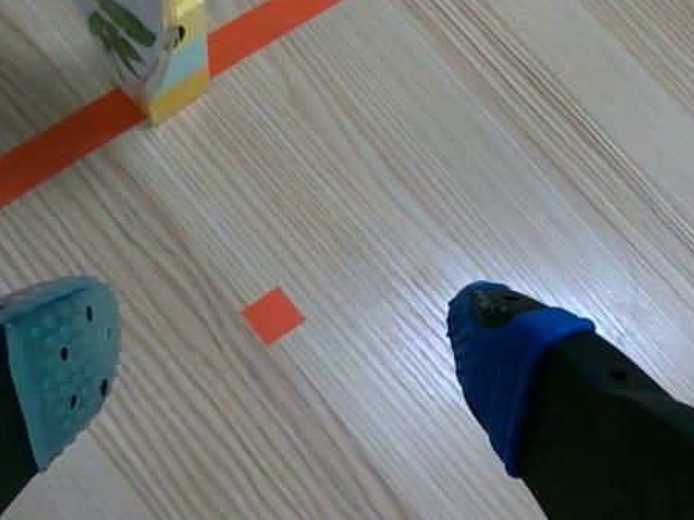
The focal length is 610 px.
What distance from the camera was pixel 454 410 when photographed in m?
0.261

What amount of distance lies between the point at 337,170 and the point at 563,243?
0.378 feet

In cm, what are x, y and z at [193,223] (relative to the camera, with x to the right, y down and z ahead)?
(-6.7, -1.6, 26.3)

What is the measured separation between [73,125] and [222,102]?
0.067 metres

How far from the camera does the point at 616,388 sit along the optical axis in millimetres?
87

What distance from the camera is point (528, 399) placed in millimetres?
104

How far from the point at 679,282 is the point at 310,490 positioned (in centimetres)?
20.7

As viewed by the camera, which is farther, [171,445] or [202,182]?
[202,182]

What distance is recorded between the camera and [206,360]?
0.248 m

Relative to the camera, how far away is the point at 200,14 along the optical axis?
23.5 cm

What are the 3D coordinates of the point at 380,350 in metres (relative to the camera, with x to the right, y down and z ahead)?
(0.015, 0.040, 0.263)

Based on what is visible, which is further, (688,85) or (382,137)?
(688,85)

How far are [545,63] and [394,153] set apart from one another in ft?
0.336

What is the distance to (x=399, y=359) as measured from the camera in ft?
0.862

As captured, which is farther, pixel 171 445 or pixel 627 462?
pixel 171 445

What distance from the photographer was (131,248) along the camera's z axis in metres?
0.255

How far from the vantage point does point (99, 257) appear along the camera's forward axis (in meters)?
0.251
